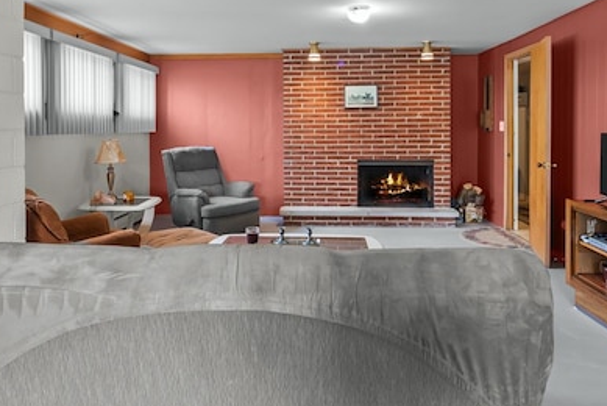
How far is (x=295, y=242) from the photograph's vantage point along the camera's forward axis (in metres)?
4.11

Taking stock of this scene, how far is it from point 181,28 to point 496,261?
4621 millimetres

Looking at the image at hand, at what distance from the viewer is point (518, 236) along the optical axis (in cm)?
635

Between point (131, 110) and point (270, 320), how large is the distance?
5.47 m

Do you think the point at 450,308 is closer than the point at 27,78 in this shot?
Yes

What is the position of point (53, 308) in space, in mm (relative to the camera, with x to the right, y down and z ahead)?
(-764, 320, 1754)

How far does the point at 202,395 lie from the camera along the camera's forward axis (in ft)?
5.94

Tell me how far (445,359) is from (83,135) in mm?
4925

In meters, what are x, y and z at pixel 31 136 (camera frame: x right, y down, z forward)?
(-2.23, -0.55, 4.60)

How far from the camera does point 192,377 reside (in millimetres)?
1792

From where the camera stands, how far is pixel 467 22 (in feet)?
17.6

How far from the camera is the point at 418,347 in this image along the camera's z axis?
175 cm

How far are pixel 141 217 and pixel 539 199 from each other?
4100 millimetres

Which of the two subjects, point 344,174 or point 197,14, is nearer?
point 197,14

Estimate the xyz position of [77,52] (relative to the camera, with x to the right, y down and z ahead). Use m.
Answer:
(-2.12, -1.41, 5.20)

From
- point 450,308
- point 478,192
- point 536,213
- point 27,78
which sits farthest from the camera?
point 478,192

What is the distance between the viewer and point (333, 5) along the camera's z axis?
4.56 meters

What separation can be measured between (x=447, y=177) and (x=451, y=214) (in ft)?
1.70

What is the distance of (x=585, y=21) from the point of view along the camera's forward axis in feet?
15.2

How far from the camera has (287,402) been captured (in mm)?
1805

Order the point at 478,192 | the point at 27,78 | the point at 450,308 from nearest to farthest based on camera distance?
the point at 450,308 < the point at 27,78 < the point at 478,192

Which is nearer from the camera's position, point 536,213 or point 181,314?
point 181,314

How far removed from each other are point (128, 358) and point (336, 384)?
0.64 m
